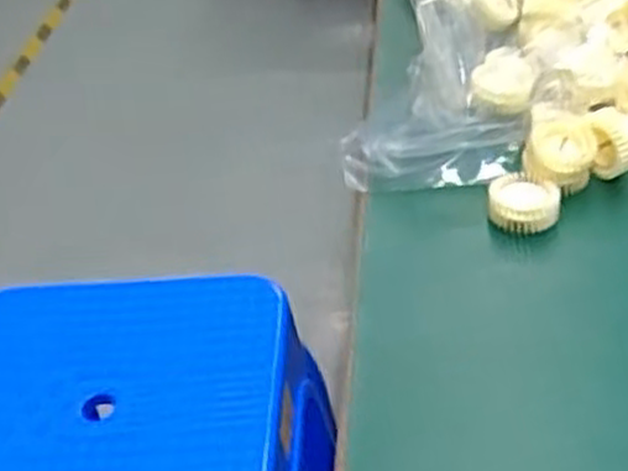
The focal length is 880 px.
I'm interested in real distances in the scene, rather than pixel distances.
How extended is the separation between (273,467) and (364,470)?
1.197 feet

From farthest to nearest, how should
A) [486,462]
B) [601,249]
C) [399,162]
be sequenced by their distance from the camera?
[399,162], [601,249], [486,462]

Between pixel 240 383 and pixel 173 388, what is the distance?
0.182 feet

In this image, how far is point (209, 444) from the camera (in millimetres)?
677

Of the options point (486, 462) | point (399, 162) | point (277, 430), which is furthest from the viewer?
point (277, 430)

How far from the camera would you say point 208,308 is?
77.2 cm

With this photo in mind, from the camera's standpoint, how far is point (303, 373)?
80.7cm

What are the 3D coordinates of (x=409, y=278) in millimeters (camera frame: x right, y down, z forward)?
(42, 19, 382)

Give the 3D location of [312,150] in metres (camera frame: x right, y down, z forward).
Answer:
(-0.004, -0.196, 2.021)

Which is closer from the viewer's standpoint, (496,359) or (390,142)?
(496,359)

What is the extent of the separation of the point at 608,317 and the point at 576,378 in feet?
0.124

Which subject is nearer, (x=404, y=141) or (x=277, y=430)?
(x=404, y=141)

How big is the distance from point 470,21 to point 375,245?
0.181 m

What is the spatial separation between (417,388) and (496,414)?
32mm

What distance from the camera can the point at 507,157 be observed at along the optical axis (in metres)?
0.417

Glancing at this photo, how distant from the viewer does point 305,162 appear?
2.037 metres

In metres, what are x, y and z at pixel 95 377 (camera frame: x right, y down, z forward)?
(-0.176, 0.115, 0.738)

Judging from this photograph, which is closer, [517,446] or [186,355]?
[517,446]

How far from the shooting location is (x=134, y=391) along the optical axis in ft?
2.406

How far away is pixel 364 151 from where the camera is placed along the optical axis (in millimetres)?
443

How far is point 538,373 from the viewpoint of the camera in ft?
1.083

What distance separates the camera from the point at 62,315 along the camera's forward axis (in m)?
0.786

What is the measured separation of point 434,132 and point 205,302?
1.294 feet
